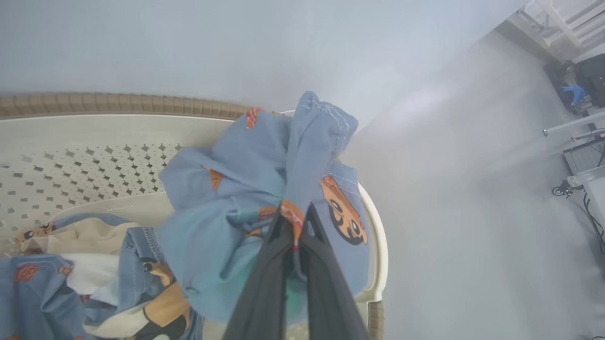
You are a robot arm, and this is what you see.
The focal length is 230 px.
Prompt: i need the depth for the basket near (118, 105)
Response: 15.3 centimeters

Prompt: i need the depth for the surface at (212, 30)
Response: 12.6 centimeters

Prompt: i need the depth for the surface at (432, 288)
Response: 42.4 centimeters

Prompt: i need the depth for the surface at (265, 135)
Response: 12.1 centimeters

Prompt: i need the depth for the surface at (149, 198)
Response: 25.6 centimeters

